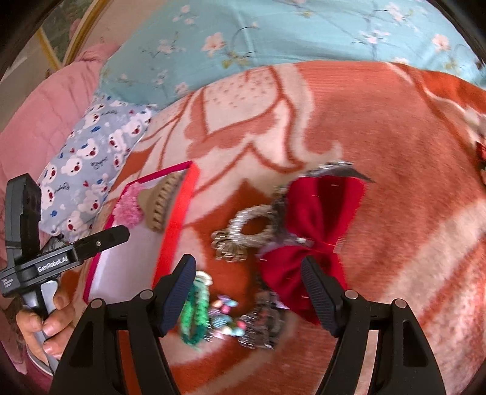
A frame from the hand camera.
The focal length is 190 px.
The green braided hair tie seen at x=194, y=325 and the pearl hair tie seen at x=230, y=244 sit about 10.6 centimeters from each other.
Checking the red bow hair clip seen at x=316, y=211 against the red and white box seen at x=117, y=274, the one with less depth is the red bow hair clip.
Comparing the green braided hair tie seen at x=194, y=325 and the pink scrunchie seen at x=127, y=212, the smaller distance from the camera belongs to the green braided hair tie.
